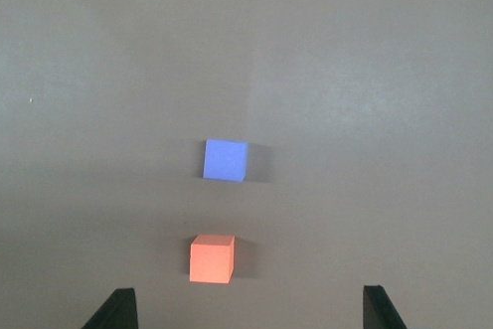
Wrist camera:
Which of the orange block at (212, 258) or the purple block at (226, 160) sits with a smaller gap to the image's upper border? the purple block
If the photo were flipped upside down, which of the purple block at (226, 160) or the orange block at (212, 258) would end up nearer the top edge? the orange block
